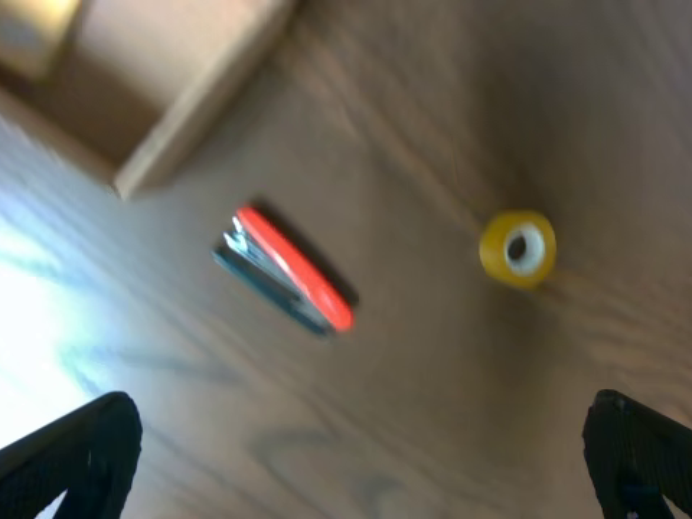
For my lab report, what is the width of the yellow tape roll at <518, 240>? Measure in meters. Best guess: 0.057 meters.
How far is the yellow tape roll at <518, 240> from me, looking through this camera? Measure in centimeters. Approximately 36.1 centimeters.
